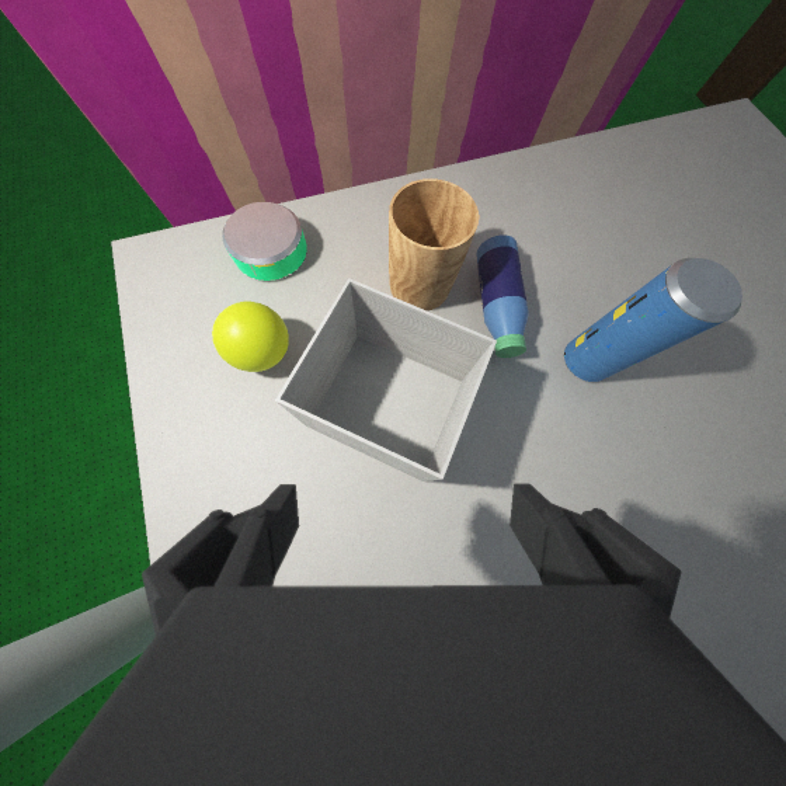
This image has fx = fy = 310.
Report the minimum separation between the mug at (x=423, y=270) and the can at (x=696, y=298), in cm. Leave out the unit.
14.0
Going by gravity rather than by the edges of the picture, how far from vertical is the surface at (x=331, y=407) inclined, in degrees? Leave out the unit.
90
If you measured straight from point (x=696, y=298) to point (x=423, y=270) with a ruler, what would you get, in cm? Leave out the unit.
19.9
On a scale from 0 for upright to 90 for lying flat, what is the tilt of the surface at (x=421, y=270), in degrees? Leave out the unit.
1
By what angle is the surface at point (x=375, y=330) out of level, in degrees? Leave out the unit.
90
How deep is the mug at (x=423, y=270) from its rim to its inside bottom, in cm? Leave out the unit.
9.7
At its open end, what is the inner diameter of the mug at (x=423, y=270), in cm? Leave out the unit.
7.3
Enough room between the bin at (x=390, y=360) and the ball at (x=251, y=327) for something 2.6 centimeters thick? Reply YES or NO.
YES
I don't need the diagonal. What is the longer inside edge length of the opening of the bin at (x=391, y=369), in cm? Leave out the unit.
12.3
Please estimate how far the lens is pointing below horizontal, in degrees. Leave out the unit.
73
